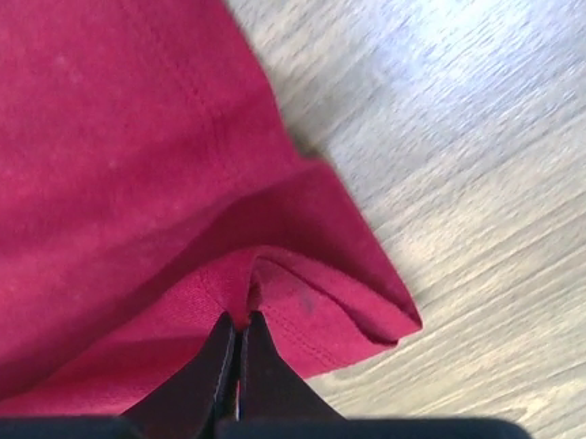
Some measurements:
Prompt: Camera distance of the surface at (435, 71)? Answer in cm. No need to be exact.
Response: 16 centimetres

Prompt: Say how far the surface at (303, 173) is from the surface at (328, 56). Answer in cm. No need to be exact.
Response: 4 centimetres

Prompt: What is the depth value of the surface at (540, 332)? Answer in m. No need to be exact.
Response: 0.22 metres

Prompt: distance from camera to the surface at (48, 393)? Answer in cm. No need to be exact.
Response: 23 centimetres

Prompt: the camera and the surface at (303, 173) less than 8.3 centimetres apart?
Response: no

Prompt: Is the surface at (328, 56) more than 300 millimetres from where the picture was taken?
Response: no

